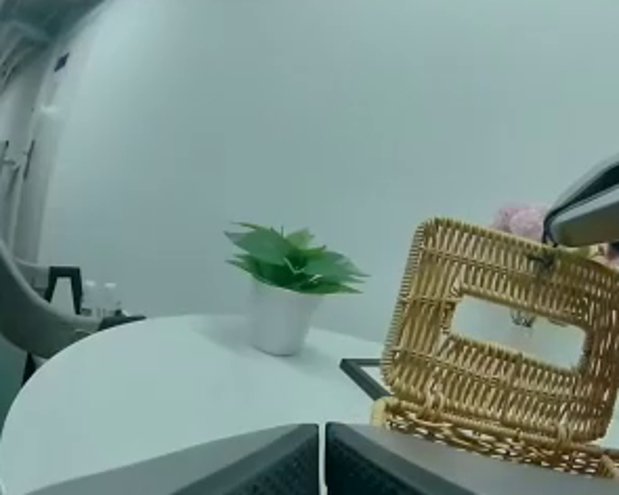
Query: Camera-to-spot at pixel (198, 28) range? [m] Tell me briefly.
Result: 1.101 metres from the camera.
Query: So how far away from us is the spot at pixel (368, 227) in this picture? [m] Tell me briefly.
Result: Roughly 0.672 metres from the viewpoint.
Query: Does the spot at pixel (397, 363) sit beyond the 0.5 metres mark from the camera? Write 1 for yes and 0 for no.
Result: 0
